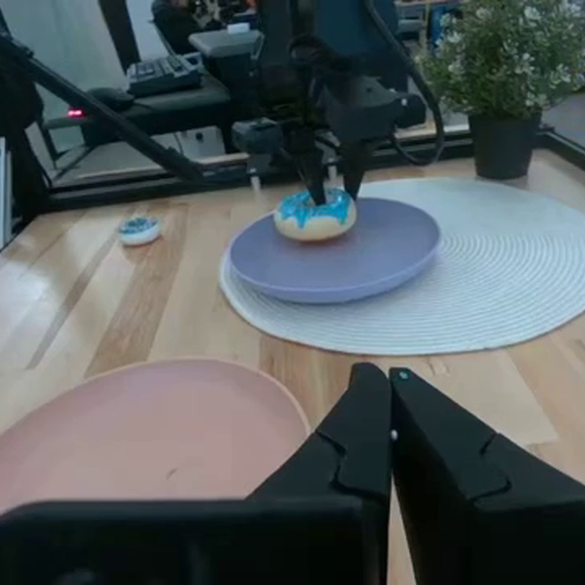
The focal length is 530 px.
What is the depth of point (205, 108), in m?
1.05
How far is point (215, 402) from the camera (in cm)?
34.1
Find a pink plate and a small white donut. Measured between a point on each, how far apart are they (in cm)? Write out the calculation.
Pink plate: pixel (174, 429), depth ≈ 32.6 cm
Small white donut: pixel (307, 221), depth ≈ 50.6 cm
Offset in the image plane ≈ 17.1 cm
Depth offset = 50.6 - 32.6 = 18.0 cm
Distance = √(offset in the image plane² + depth offset²) = √(17.1² + 18.0²) = 24.8 cm
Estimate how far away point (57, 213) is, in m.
0.73
